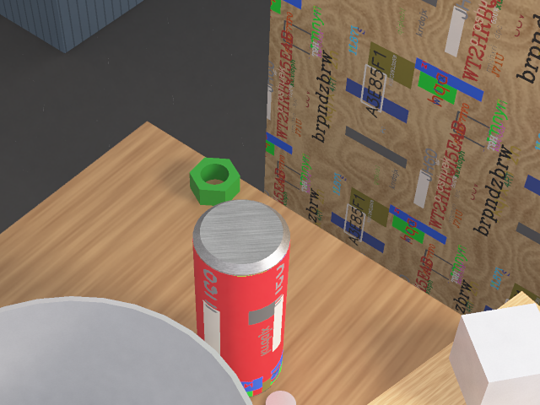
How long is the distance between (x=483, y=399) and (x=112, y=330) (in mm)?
223

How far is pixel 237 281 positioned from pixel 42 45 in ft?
4.367

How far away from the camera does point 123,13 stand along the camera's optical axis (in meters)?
1.818

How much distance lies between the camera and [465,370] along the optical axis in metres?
0.615

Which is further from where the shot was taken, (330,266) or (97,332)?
(330,266)

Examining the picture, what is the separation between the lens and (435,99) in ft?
2.655

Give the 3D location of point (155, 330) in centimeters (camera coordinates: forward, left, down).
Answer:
(52.9, 6.1, 6.8)

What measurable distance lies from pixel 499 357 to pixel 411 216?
0.339 m

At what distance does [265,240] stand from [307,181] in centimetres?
46.3

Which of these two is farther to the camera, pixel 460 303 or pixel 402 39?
pixel 460 303

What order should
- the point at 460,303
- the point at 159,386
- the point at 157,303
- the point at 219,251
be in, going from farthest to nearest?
the point at 460,303
the point at 157,303
the point at 159,386
the point at 219,251

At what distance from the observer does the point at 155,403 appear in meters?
0.586

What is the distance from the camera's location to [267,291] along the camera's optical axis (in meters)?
0.540

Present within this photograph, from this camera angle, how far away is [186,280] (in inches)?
26.80

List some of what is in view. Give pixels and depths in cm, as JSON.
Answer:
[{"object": "can", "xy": [243, 288], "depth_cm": 53.1}]

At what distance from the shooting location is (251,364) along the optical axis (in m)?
0.589

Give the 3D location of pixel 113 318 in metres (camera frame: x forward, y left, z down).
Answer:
(0.534, 0.084, 0.062)

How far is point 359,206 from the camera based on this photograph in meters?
0.961
